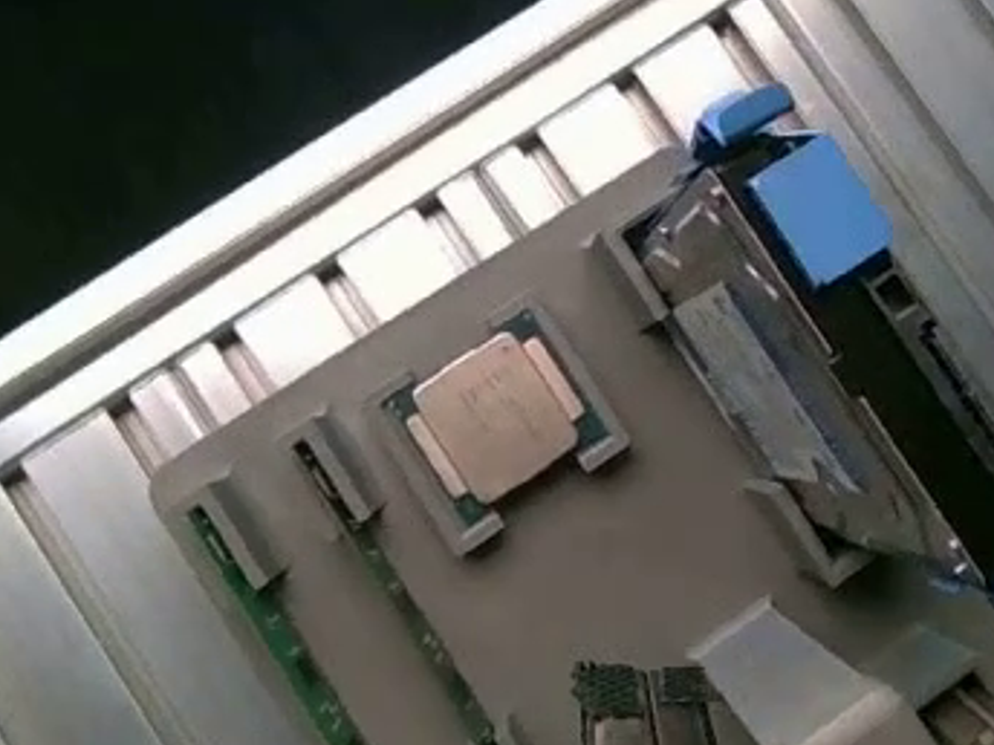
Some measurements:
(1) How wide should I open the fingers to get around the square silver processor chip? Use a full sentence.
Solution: The physical width of the square silver processor chip comes out to 1.5 in.
